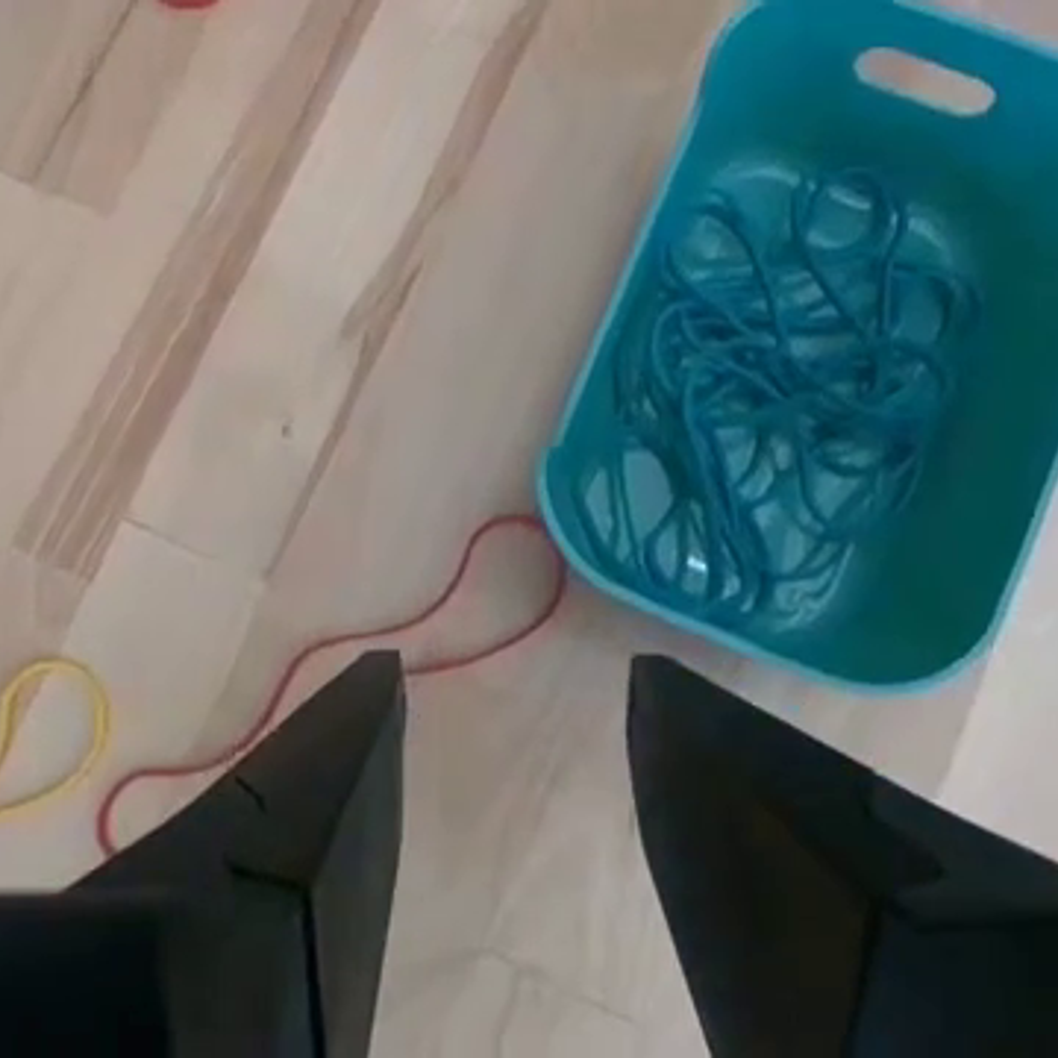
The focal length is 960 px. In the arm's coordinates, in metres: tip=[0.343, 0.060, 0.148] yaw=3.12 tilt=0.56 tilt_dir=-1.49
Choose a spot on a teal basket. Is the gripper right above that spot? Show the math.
Teal basket: at (1021, 177)
Spot straight below the gripper: (498, 716)
Offset right in the image: about 0.132 m
Offset up in the image: about 0.132 m
Image right, in the arm's axes = (cos(yaw), sin(yaw)) = (cos(3.12), sin(3.12)) = (-1.000, 0.022)
Image up, in the arm's axes = (-sin(yaw), cos(yaw)) = (-0.022, -1.000)
Move = offset right * image right + offset up * image up = 0.132 * (-1.000, 0.022) + 0.132 * (-0.022, -1.000) = (-0.135, -0.129) m
Goal = tip + move = (0.343, 0.060) + (-0.135, -0.129) = (0.208, -0.069) m
Distance to move = sqrt((-0.135)^2 + (-0.129)^2) = 0.187 m
Lined up (within 0.02 m)? 0.187 >= 0.02, so no
